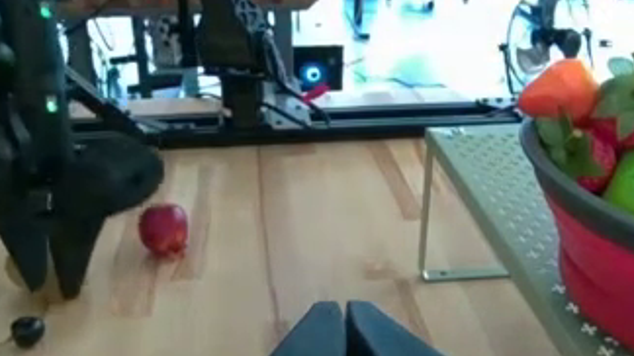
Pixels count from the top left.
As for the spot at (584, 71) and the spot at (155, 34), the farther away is the spot at (155, 34).
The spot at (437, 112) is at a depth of 0.878 m.
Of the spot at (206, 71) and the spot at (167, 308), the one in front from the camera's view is the spot at (167, 308).
